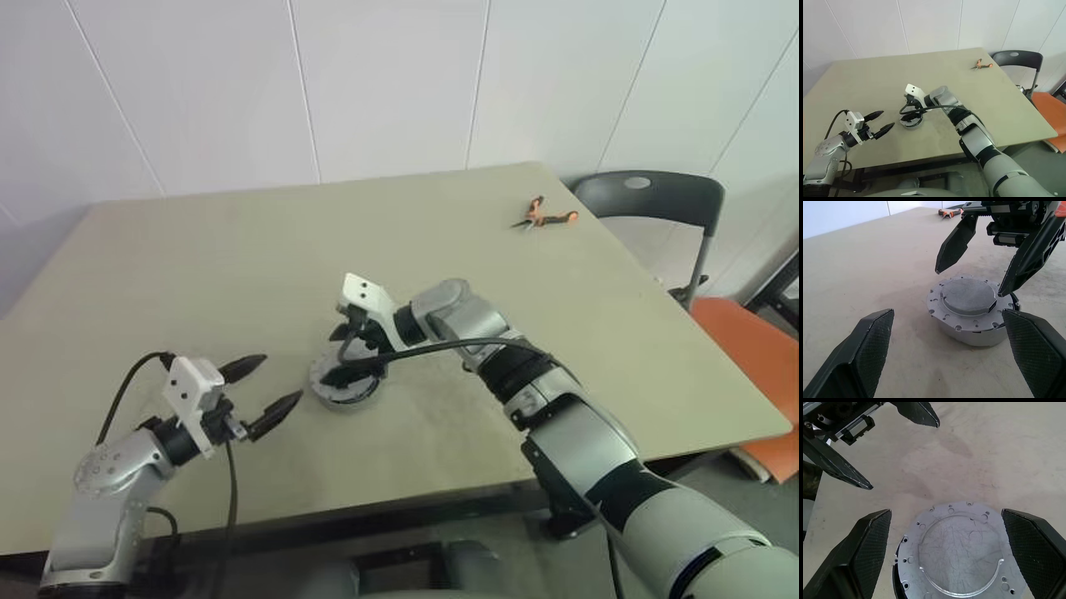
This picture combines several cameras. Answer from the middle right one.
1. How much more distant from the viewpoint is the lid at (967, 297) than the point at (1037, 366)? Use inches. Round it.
4 inches
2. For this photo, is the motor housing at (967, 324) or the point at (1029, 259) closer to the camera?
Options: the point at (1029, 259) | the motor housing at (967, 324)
the point at (1029, 259)
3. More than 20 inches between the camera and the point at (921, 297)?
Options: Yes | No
No
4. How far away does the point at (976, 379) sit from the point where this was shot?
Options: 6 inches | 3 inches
6 inches
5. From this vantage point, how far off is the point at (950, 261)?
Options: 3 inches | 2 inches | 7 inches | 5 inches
7 inches
